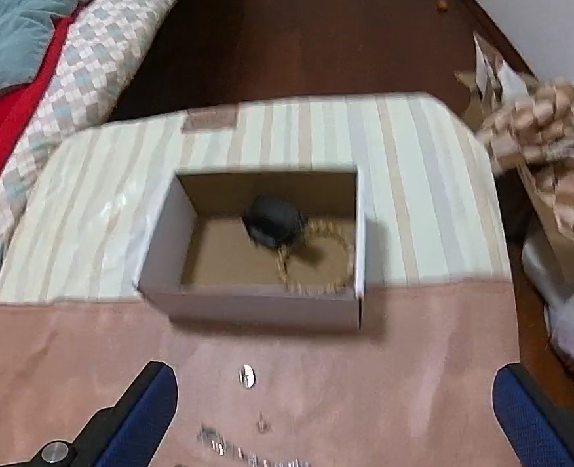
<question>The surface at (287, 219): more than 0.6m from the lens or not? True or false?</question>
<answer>False</answer>
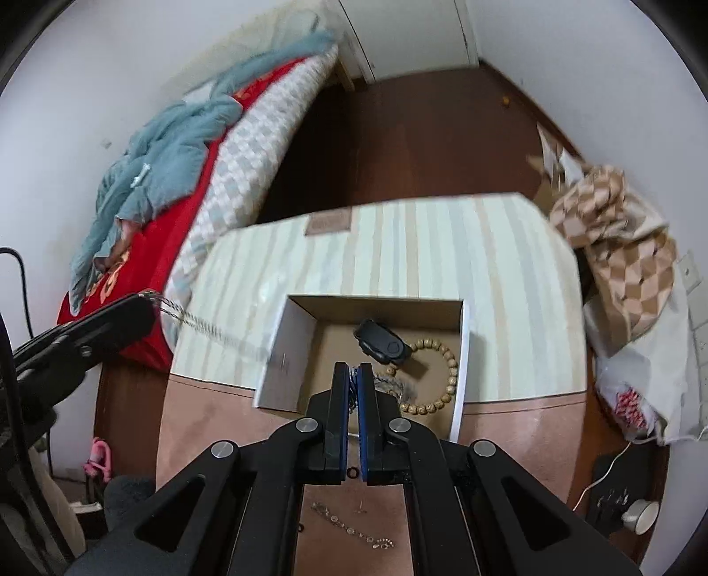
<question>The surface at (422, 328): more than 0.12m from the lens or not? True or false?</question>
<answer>True</answer>
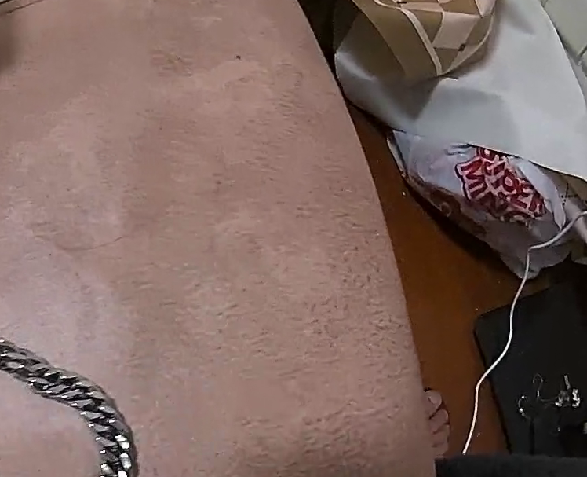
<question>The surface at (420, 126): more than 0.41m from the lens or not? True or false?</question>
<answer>True</answer>
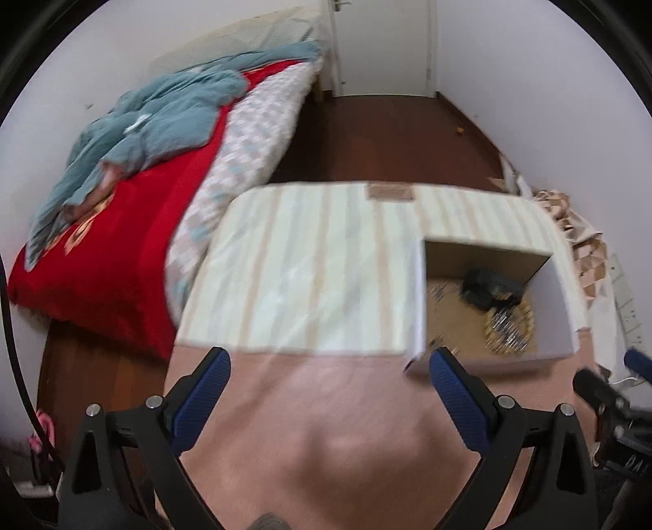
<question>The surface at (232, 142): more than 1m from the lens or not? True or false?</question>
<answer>False</answer>
